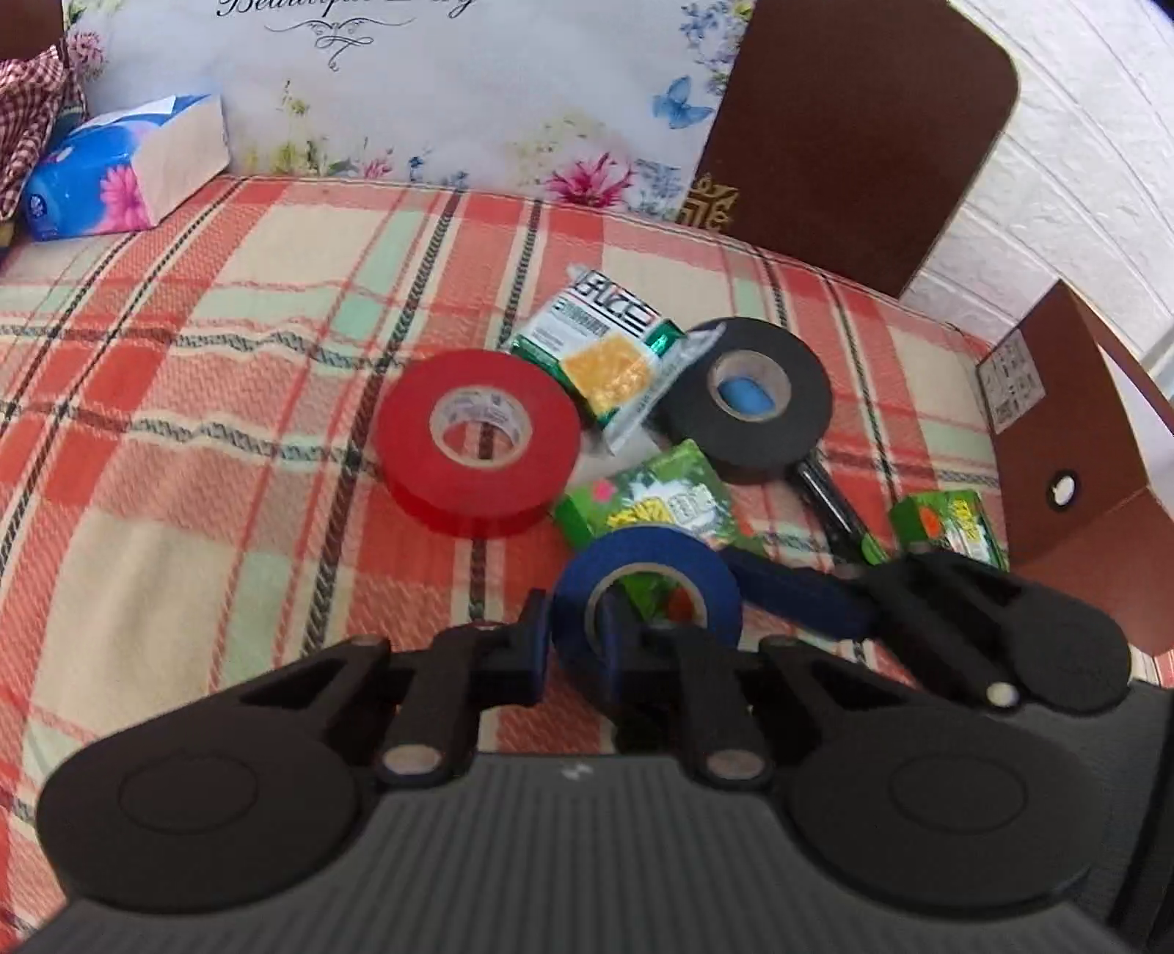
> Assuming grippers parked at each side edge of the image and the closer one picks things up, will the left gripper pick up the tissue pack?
yes
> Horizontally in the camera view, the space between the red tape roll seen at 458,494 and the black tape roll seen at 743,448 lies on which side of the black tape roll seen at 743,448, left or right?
left
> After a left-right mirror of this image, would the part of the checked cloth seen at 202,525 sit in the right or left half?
right
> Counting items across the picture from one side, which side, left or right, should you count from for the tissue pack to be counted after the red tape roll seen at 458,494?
right
